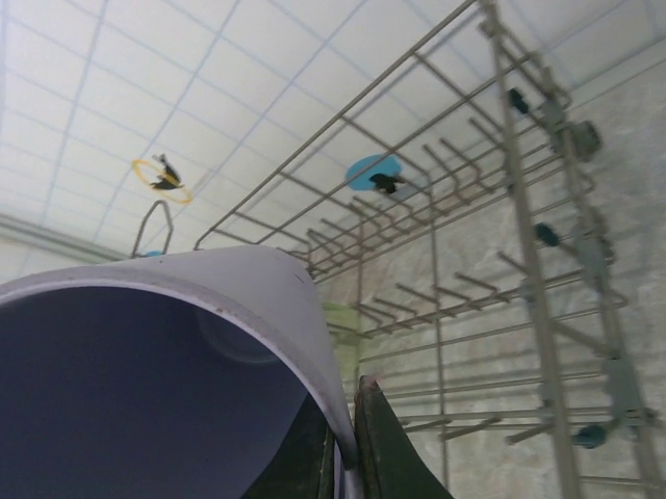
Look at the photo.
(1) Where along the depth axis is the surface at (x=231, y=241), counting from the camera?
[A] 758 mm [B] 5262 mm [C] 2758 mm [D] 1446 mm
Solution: A
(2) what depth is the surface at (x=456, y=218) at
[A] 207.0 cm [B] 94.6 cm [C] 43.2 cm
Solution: C
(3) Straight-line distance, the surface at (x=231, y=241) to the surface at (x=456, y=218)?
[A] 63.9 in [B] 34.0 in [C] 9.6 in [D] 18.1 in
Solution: D
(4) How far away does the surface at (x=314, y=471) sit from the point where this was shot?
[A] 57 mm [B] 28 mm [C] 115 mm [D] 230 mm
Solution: A
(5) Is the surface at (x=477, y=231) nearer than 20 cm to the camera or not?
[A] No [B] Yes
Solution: A
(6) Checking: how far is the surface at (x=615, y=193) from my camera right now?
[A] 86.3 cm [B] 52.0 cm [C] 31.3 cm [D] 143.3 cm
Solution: C
